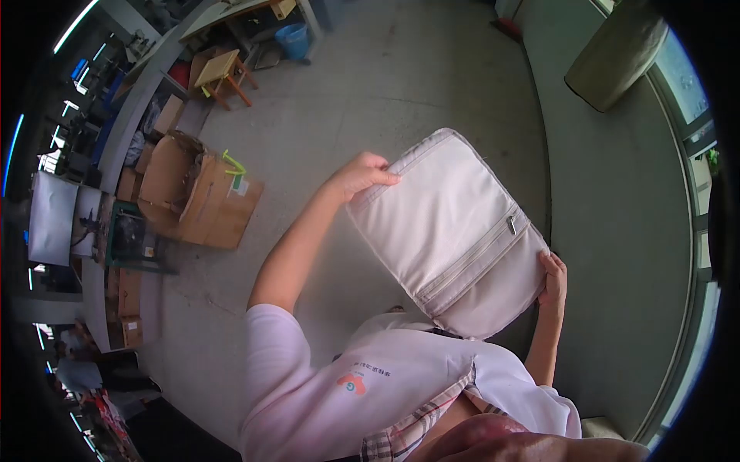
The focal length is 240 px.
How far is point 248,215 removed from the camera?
1418 millimetres

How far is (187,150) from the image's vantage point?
1220 mm

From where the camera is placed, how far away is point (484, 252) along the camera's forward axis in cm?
39.3

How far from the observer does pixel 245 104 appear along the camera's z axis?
5.392ft

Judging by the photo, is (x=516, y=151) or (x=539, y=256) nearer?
(x=539, y=256)

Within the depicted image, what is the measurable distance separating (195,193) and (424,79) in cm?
158.2

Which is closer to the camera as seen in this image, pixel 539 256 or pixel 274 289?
pixel 274 289

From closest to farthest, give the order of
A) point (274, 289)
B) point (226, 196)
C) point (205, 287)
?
point (274, 289)
point (226, 196)
point (205, 287)

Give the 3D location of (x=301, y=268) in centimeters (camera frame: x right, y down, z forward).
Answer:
(-9.1, 5.6, 32.2)

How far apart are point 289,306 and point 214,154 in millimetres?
1035

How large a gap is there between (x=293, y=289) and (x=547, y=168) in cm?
164.6

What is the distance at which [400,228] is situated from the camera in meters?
0.378

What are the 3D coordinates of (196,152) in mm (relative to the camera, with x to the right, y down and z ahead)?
(-1147, -516, 1236)

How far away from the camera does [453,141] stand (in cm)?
40.9

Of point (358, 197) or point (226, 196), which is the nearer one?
point (358, 197)

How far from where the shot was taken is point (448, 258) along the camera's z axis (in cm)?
39.7

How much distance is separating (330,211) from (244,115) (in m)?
1.947

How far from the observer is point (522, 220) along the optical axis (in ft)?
1.269

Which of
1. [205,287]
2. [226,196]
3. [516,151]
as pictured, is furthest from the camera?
[205,287]

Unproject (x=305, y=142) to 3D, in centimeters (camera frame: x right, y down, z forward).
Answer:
(-41.8, -60.0, 153.3)

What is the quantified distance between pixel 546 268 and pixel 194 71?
2.905 meters

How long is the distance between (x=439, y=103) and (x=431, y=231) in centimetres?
137.5

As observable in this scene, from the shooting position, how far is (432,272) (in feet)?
1.306
